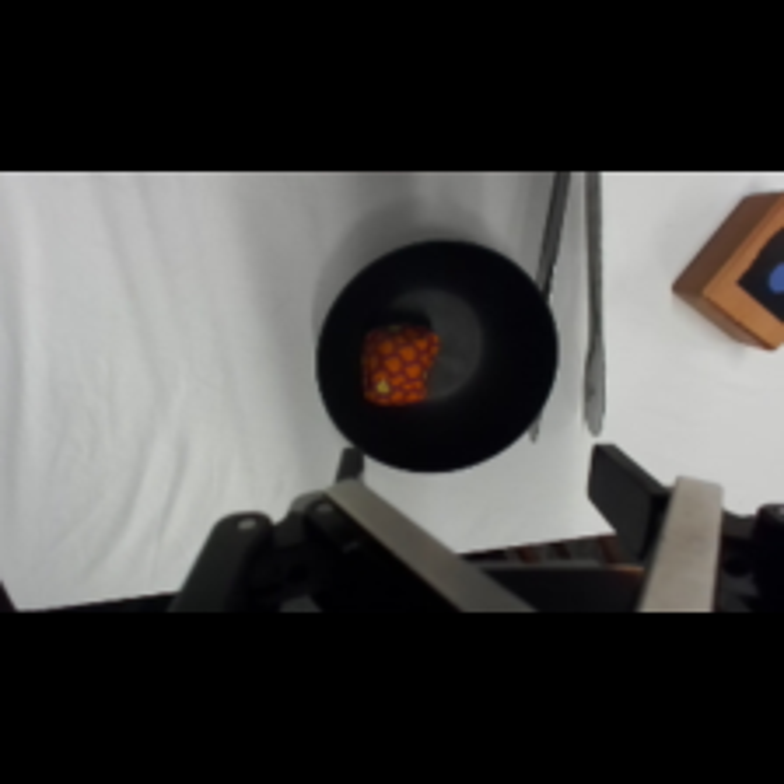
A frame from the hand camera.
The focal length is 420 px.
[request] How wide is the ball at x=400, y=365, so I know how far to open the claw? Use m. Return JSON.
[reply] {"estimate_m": 0.056}
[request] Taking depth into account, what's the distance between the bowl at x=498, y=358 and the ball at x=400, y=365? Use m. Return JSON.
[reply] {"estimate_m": 0.085}
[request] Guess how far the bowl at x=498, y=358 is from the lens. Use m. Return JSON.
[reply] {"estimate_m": 0.353}
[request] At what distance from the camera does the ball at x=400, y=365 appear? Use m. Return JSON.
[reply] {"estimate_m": 0.333}
